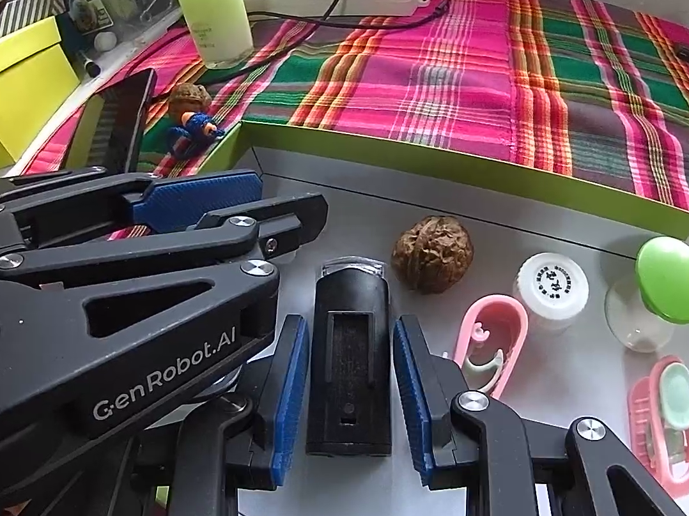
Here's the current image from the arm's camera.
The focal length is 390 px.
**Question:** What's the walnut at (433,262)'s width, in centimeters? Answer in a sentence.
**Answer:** It measures about 2.9 centimetres.

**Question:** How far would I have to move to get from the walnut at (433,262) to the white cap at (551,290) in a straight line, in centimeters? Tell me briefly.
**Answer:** Best guess: 4.2 centimetres.

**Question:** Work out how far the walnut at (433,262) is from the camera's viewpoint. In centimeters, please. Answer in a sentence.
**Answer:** Its depth is about 12.8 centimetres.

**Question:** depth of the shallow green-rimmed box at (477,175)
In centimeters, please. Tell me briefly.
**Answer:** 14.2 centimetres, roughly.

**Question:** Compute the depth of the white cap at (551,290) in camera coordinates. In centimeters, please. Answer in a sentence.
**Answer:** It's 11.7 centimetres away.

